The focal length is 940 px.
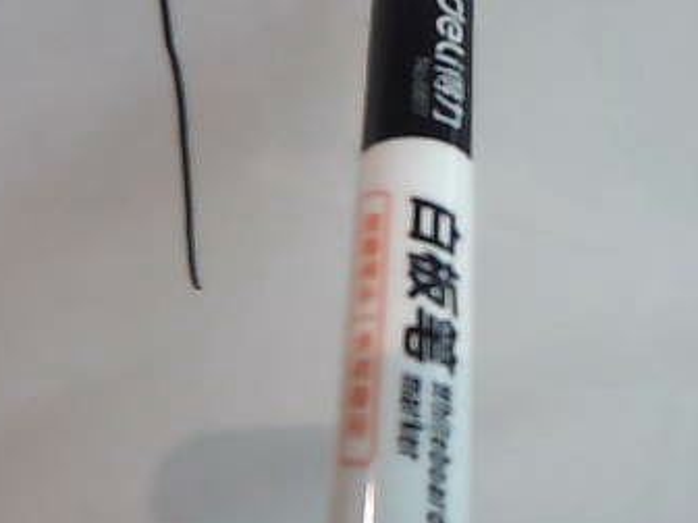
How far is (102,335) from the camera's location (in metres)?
0.285

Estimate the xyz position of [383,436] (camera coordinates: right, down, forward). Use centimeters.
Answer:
(0.4, 1.9, 10.0)

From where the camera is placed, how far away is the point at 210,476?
29.7 centimetres

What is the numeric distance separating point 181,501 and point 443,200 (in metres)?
0.220

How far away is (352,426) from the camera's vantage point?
0.333 ft

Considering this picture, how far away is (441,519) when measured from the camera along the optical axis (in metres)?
0.097

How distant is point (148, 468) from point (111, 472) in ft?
0.051

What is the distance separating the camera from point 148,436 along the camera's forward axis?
0.299 metres

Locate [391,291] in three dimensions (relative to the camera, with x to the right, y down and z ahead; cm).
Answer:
(0.5, 0.3, 10.8)

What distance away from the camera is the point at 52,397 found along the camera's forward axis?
0.307 metres

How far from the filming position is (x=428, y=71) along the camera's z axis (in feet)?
0.407

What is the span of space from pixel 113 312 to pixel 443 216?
183mm

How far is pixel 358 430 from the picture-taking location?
3.97 inches

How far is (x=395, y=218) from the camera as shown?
0.371ft

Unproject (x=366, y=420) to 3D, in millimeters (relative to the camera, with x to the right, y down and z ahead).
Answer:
(2, 17, 101)
